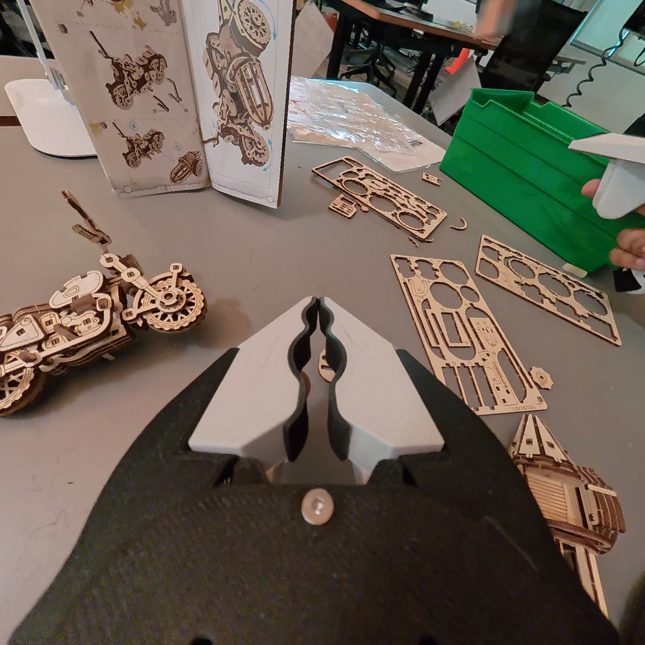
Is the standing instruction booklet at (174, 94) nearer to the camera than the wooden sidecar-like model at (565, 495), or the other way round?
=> The wooden sidecar-like model.
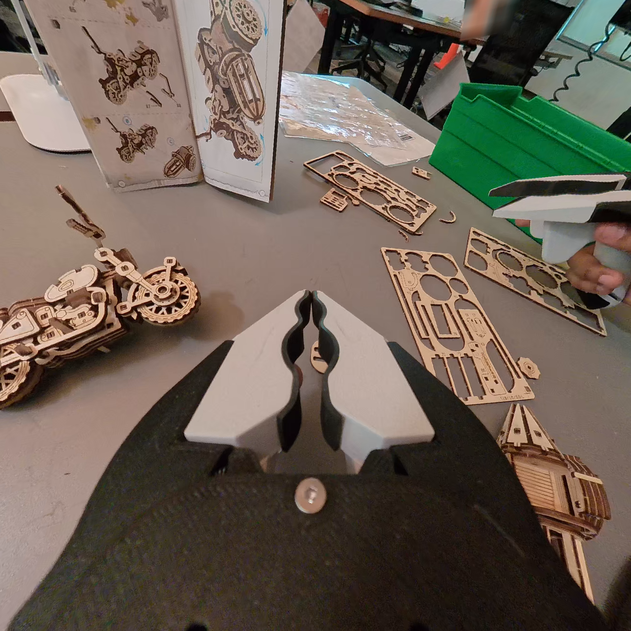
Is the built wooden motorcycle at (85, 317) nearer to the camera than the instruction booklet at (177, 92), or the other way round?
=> The built wooden motorcycle.
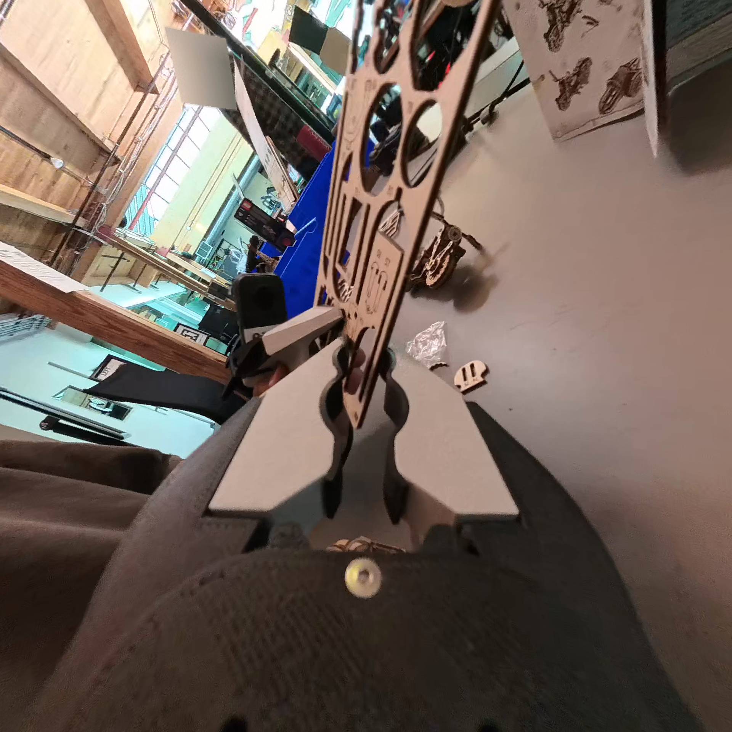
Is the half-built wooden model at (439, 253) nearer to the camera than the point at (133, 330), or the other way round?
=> The half-built wooden model at (439, 253).
